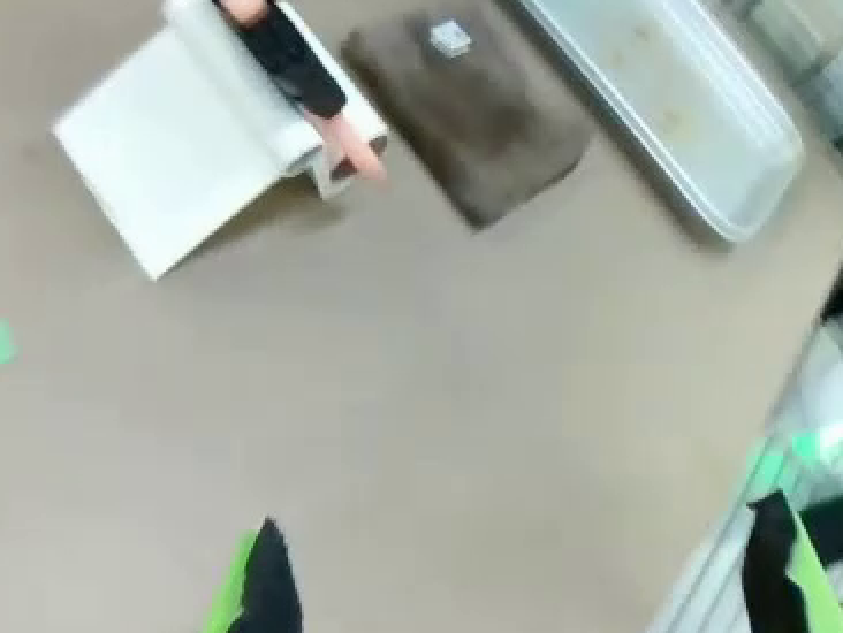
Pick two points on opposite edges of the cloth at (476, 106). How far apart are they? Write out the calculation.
Actual size ≈ 16.5 cm
Edges: (405, 16), (542, 189)
Apparent size = √((542 - 405)² + (189 - 16)²) = 221 px
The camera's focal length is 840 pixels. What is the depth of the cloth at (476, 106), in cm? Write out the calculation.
Distance from the camera = focal length · actual size / apparent size = 840 · 16.5 / 221 = 62.7 cm
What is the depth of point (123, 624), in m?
0.315
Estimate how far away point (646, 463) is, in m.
0.540
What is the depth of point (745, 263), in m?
0.737
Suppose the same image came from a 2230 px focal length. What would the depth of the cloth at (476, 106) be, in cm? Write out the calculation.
Distance from the camera = focal length · actual size / apparent size = 2230 · 16.5 / 221 = 166.5 cm
